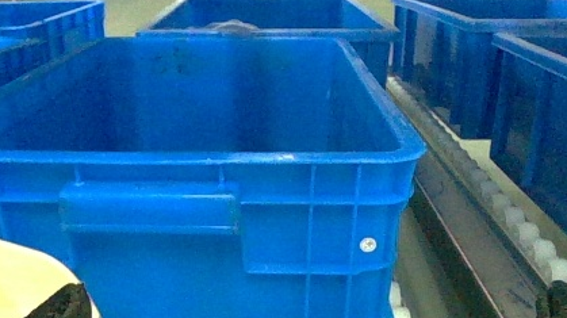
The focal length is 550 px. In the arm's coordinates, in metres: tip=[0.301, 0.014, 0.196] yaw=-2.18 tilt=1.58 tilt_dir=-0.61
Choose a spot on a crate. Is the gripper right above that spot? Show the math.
Crate: pixel (168, 198)
Spot straight below the gripper: below the image
Error right in the image: about -0.063 m
Error up in the image: about 0.185 m
Image right, in the arm's axes = (cos(yaw), sin(yaw)) = (cos(-2.18), sin(-2.18)) = (-0.572, -0.820)
Image up, in the arm's axes = (-sin(yaw), cos(yaw)) = (0.820, -0.572)
Move = error right * image right + error up * image up = -0.063 * (-0.572, -0.820) + 0.185 * (0.820, -0.572) = (0.188, -0.054) m
Goal = tip + move = (0.301, 0.014) + (0.188, -0.054) = (0.489, -0.040) m
Length of the move = sqrt(0.188^2 + (-0.054)^2) = 0.196 m
Lined up (within 0.02 m)? 0.196 >= 0.02, so no
